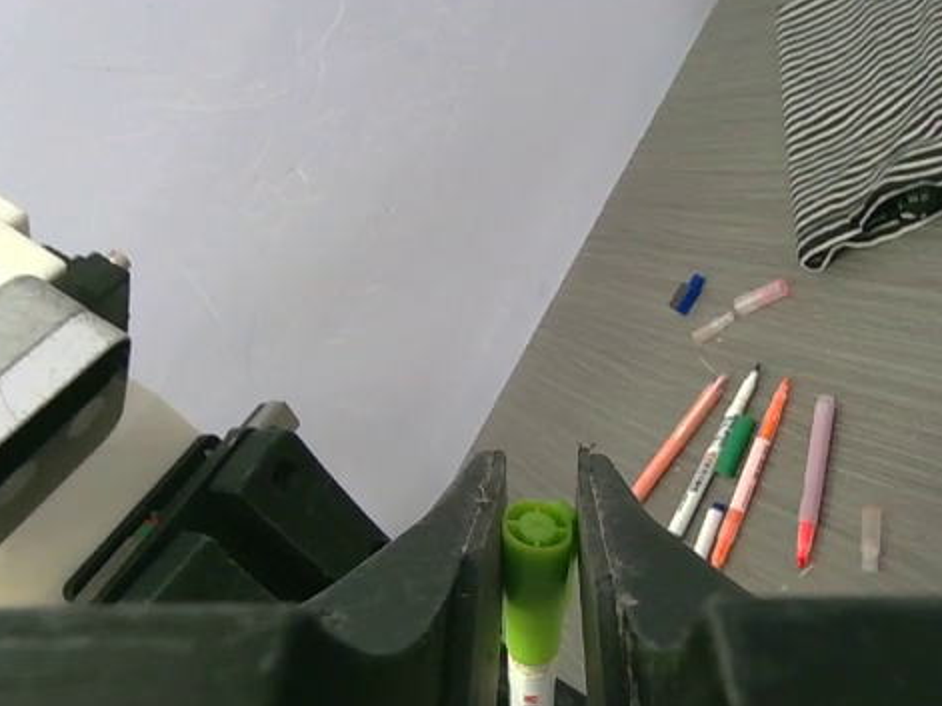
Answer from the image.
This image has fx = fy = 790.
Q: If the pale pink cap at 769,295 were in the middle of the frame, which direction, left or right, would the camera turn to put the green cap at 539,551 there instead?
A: left
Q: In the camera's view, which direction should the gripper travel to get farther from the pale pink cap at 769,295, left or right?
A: left
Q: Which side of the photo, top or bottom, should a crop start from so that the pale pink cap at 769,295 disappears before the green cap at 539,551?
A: top
